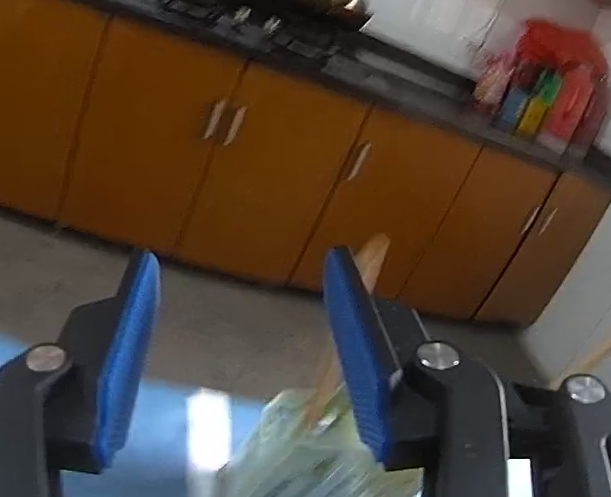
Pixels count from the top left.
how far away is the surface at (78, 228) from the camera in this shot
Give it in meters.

1.447 m

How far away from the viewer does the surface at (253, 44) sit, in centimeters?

124.9 cm

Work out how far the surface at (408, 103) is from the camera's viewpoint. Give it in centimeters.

141.7 cm

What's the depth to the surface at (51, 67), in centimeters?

114.8 cm

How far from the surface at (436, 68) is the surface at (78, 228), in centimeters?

148.5 cm

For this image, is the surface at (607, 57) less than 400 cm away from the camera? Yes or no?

yes

